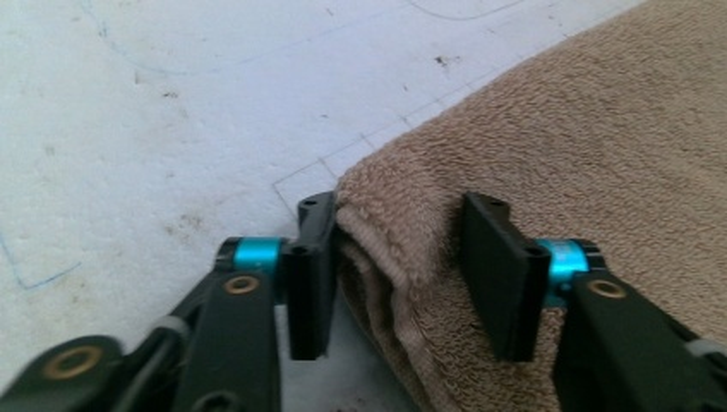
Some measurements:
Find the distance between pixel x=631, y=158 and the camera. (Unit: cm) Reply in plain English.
The camera is separated from pixel x=631, y=158 by 13.2 cm.
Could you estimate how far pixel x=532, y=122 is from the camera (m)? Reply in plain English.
Along the camera's viewing axis, pixel x=532, y=122 is 0.117 m out.
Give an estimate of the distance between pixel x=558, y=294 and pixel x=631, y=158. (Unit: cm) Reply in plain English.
The distance from pixel x=558, y=294 to pixel x=631, y=158 is 8.9 cm.
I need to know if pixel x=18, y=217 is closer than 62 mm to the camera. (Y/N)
N.
